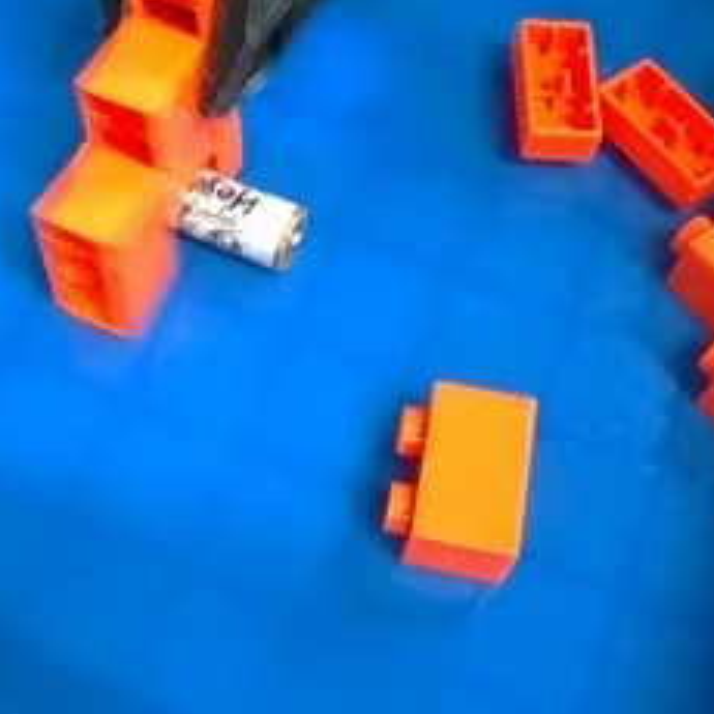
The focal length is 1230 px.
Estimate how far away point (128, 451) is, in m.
0.223
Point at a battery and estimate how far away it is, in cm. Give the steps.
Pixel: (243, 218)
Edges: (181, 196), (299, 244)
Apparent size = √((299 - 181)² + (244 - 196)²) = 127 px
True size ≈ 2.4 cm
Distance = focal length × true size / apparent size = 1230 × 2.4 / 127 = 23.2 cm
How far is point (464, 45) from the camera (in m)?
0.266
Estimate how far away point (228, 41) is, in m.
0.205
